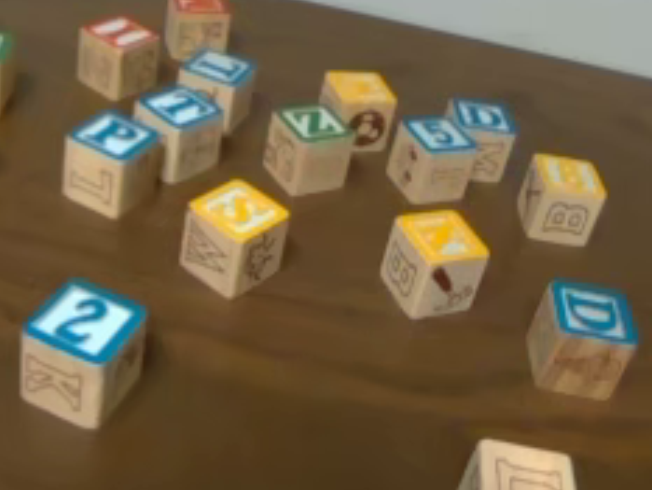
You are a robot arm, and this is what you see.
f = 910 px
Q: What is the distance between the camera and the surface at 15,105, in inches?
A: Approximately 17.2 inches
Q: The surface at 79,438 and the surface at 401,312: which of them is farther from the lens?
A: The surface at 401,312
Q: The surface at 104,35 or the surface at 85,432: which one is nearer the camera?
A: The surface at 85,432
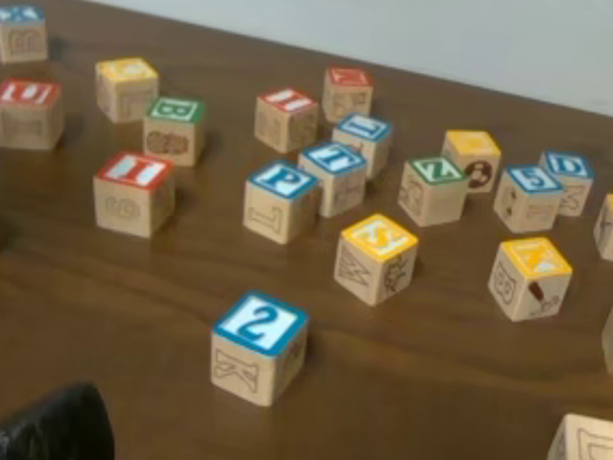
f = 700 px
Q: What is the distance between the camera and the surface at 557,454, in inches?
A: Approximately 10.5 inches
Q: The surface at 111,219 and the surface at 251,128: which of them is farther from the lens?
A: The surface at 251,128
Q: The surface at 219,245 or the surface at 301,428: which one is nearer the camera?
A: The surface at 301,428
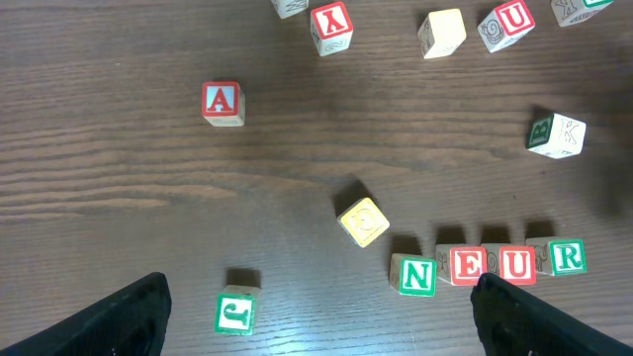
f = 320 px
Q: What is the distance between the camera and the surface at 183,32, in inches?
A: Approximately 11.9 inches
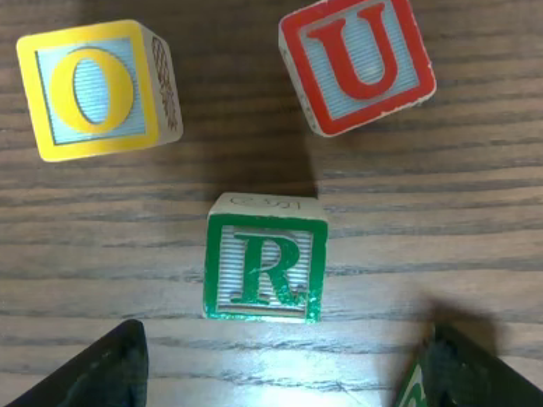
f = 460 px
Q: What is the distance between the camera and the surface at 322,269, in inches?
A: Approximately 4.5 inches
